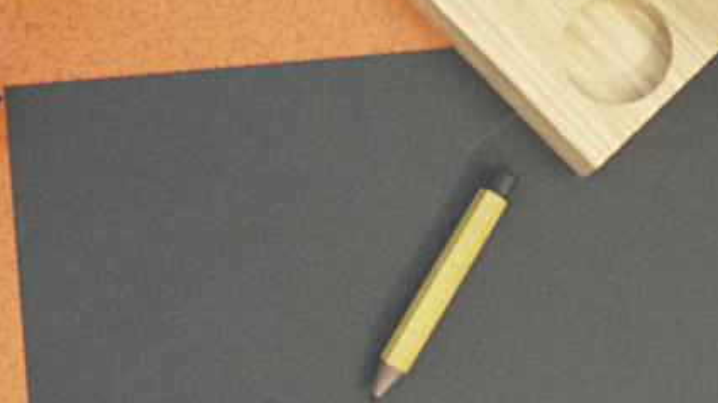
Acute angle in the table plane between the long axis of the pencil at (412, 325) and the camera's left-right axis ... 59 degrees
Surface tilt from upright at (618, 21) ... 90 degrees
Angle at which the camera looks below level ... 82 degrees
